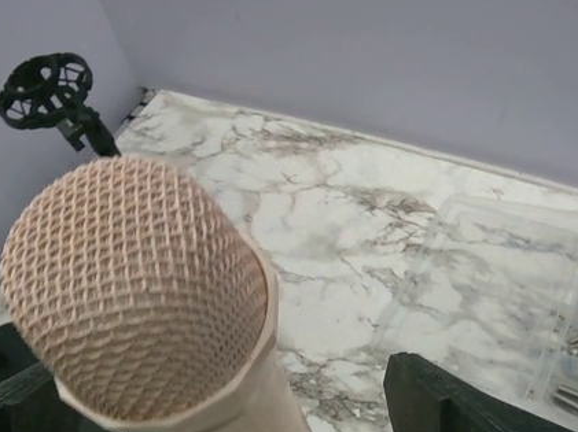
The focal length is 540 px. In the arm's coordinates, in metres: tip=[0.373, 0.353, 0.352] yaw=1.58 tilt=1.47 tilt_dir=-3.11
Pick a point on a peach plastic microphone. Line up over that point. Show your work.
Peach plastic microphone: at (139, 294)
Going straight down, the gripper lands at: (232, 367)
Offset right in the picture ≈ 0.002 m
Offset up in the picture ≈ -0.020 m, ignoring height (the point only appears above the landing spot because of the viewpoint)
Picture right, in the arm's axes = (cos(yaw), sin(yaw)) = (cos(1.58), sin(1.58)) = (-0.009, 1.000)
Picture up, in the arm's axes = (-sin(yaw), cos(yaw)) = (-1.000, -0.009)
Move = offset right × picture right + offset up × picture up = 0.002 × (-0.009, 1.000) + (-0.020) × (-1.000, -0.009) = (0.020, 0.002) m
New position = tip + move = (0.373, 0.353) + (0.020, 0.002) = (0.393, 0.355) m
Distance to move = √(0.020² + 0.002²) = 0.02010 m
Lined up before moving (within 0.02 m)? 0.02010 ≥ 0.02, so no
